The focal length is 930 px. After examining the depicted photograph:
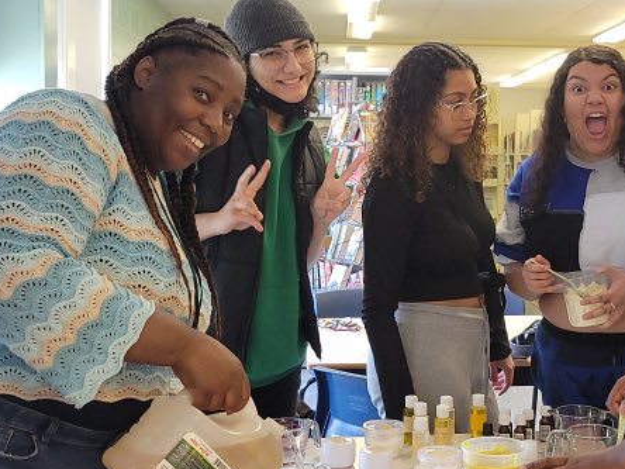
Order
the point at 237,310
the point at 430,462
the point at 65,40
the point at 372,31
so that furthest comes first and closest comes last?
the point at 372,31, the point at 65,40, the point at 237,310, the point at 430,462

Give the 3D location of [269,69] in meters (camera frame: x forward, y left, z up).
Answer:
(2.60, 0.12, 0.46)

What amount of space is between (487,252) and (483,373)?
1.12ft

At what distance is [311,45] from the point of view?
105 inches

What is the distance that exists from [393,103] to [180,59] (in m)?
1.11

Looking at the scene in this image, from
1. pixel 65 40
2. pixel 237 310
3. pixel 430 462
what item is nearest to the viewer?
pixel 430 462

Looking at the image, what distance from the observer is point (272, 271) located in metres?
2.44

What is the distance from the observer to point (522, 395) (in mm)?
5637

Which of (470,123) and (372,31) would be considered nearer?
(470,123)

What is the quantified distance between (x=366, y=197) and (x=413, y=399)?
0.61 metres

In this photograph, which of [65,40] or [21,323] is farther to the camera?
[65,40]

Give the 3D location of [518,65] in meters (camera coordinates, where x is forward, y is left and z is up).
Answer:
(11.52, -2.63, 2.16)

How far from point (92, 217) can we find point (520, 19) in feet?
27.2

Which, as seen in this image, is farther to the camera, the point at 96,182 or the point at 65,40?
the point at 65,40

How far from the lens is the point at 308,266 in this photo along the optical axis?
264 centimetres

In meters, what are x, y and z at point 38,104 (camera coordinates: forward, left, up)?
(1.36, 0.38, 0.19)

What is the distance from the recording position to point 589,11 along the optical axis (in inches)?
333

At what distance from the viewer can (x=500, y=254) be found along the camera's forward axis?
270cm

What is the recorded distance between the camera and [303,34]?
263 centimetres

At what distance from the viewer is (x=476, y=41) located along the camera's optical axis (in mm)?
10601

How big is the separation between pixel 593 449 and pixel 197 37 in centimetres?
98

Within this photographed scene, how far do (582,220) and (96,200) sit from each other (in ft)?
5.00

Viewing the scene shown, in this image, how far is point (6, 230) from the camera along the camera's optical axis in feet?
4.19
